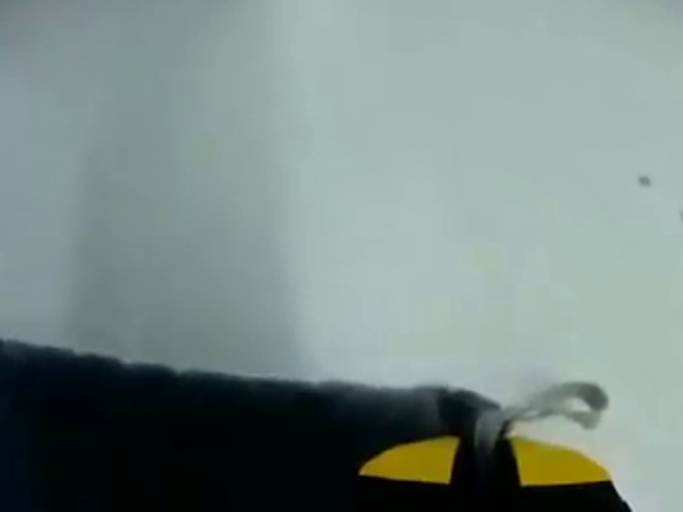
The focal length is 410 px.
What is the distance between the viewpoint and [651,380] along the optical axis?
0.434 feet

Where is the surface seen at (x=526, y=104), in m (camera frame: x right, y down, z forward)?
(0.101, -0.088, 0.204)

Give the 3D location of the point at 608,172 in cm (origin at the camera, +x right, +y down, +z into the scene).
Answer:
(14.4, -4.8, 18.6)

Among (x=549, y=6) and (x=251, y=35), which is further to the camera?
(x=549, y=6)

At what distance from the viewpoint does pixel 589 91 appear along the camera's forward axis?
221 millimetres

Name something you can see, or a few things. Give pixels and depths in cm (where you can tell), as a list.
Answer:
- towel (120, 505)
- small loop tag (553, 403): 12.7 cm

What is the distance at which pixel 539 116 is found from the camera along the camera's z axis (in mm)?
201

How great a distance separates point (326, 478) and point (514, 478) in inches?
2.25

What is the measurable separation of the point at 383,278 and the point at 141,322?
0.09m

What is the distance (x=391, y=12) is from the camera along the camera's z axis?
0.24 metres

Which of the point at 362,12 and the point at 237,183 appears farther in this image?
the point at 362,12

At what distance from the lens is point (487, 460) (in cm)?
10.0

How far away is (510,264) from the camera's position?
0.16 metres

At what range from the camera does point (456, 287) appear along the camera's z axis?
15.0 centimetres

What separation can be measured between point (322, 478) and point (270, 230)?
0.298ft

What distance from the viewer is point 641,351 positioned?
0.14 m

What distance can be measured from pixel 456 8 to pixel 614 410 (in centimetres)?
27.7
